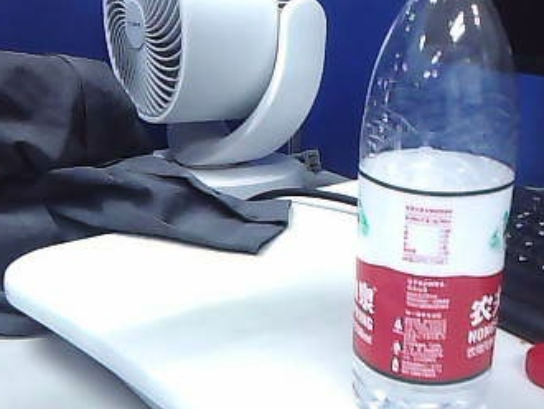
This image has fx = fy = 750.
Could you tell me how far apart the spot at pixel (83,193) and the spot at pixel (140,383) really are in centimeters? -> 23.7
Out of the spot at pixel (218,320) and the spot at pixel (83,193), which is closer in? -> spot at pixel (218,320)
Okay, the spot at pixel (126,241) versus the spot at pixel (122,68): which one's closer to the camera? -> spot at pixel (126,241)
